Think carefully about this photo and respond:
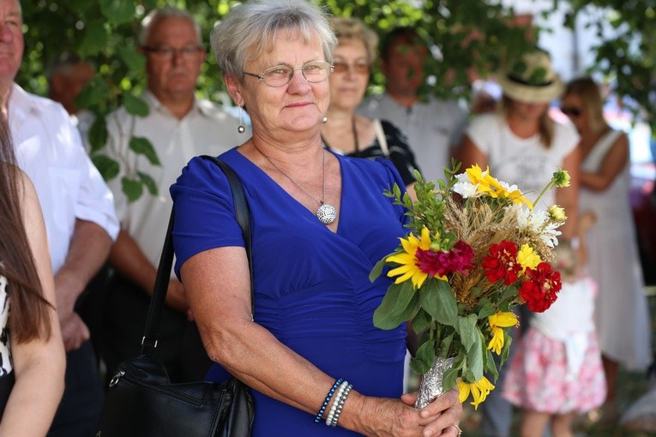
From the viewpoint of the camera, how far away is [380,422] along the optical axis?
2.40 metres

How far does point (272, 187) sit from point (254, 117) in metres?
0.24

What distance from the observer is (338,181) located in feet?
9.25

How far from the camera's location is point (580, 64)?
47.3 ft

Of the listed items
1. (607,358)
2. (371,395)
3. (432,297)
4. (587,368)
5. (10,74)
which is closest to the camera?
(432,297)

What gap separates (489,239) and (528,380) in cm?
318

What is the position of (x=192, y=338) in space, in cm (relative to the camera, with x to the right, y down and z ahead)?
(-54, 48, 403)

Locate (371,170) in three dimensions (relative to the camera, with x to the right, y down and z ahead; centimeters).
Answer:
(13, -14, 293)

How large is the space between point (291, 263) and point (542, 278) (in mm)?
627

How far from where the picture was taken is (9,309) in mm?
2363

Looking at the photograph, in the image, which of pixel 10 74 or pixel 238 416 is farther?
pixel 10 74

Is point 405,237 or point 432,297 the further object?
point 405,237

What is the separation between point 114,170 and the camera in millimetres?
4059

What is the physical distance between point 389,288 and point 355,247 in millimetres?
321

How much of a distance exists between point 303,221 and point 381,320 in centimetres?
41

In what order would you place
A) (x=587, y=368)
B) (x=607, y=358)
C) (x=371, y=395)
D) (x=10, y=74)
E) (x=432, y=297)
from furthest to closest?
(x=607, y=358) > (x=587, y=368) > (x=10, y=74) > (x=371, y=395) > (x=432, y=297)

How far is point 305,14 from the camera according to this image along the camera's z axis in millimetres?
2693

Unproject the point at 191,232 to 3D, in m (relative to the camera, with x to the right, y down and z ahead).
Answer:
(-0.34, 0.04, 2.52)

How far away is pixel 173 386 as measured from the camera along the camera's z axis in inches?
97.7

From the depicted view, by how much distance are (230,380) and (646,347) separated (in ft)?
16.1

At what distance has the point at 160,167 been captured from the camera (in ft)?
14.2

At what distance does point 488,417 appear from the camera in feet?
19.2

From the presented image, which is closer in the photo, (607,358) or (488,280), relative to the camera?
(488,280)
